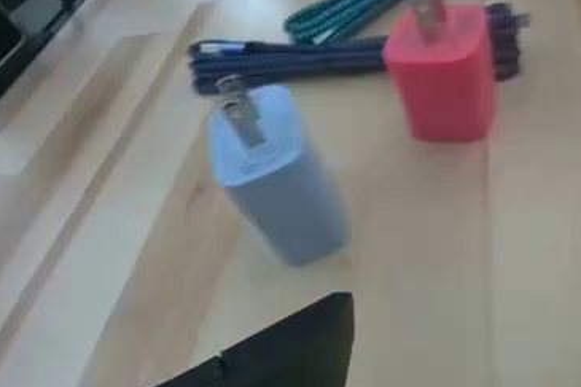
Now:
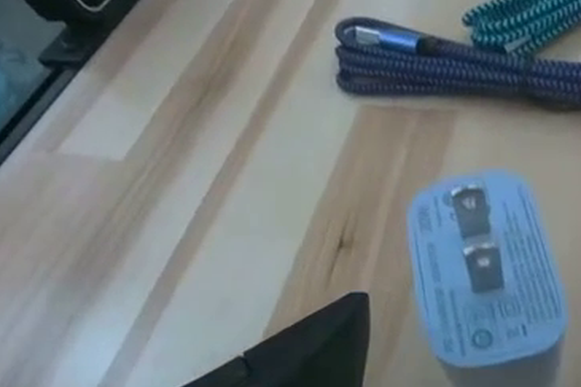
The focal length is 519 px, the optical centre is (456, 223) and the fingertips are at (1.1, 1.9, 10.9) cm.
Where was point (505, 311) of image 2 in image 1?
[266, 153]
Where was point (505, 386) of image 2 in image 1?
[285, 214]
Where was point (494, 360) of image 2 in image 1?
[257, 175]
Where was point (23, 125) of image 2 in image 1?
out of view
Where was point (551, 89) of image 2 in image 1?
[348, 59]
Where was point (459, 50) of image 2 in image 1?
[279, 45]
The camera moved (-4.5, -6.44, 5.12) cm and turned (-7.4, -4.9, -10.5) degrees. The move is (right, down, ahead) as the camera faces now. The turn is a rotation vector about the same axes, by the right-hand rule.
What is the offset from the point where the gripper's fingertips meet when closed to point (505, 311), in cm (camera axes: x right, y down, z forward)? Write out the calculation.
Same point in image 1: (266, 153)
Lens distortion: small
Corrected for the turn = (266, 153) rotated by (7.4, 4.9, 10.5) degrees = (332, 56)
Shift in y = 56 - 311 = -255 px
Pixels from centre = 56 - 223 = -167 px
Depth = (focal length * move down - pixels from centre * move ahead) / shift = (519 * (-6.44) - (-167) * 5.12) / (-255) = (-3342.36 - (-855.04)) / (-255) = -2487.32 / (-255) = 9.8 cm
Right of the camera = (x - centre x) * depth / focal length = (505 - 456) * 9.8 / 519 = 0.9 cm
Down from the camera = (y - centre y) * depth / focal length = (311 - 223) * 9.8 / 519 = 1.7 cm
Offset = (right, down, depth) - fingertips = (0.9, 1.7, 9.8) - (1.1, 1.9, 10.9) = (-0.2, -0.2, -1.1) cm
Between the fingers? yes
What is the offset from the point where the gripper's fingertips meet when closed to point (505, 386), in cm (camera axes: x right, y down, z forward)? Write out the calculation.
Same point in image 1: (285, 214)
Lens distortion: small
Corrected for the turn = (285, 214) rotated by (7.4, 4.9, 10.5) degrees = (341, 121)
Shift in y = 121 - 386 = -265 px
Pixels from centre = 121 - 223 = -102 px
Depth = (focal length * move down - pixels from centre * move ahead) / shift = (519 * (-6.44) - (-102) * 5.12) / (-265) = (-3342.36 - (-522.24)) / (-265) = -2820.12 / (-265) = 10.6 cm
Right of the camera = (x - centre x) * depth / focal length = (505 - 456) * 10.6 / 519 = 1.0 cm
Down from the camera = (y - centre y) * depth / focal length = (386 - 223) * 10.6 / 519 = 3.3 cm
Offset = (right, down, depth) - fingertips = (1.0, 3.3, 10.6) - (1.1, 1.9, 10.9) = (-0.1, 1.4, -0.3) cm
Between the fingers? maybe
